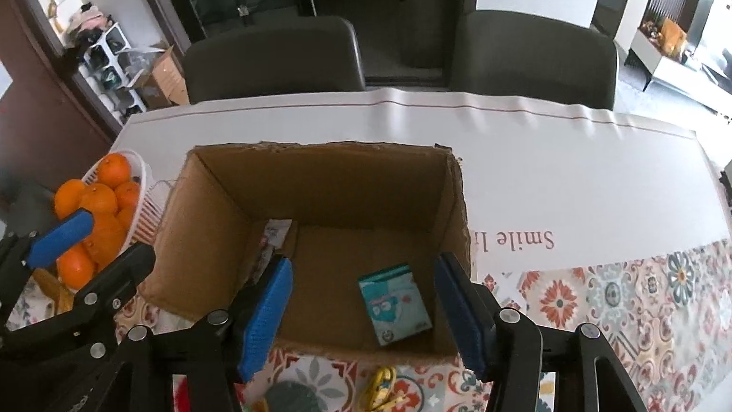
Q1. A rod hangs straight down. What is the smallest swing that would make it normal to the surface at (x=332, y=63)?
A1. about 68°

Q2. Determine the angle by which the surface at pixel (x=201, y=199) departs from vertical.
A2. about 0°

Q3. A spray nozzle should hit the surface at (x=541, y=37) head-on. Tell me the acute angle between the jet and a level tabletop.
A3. about 36°

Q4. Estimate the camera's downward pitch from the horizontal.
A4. about 62°

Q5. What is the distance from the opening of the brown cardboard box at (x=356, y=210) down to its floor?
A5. about 6 inches

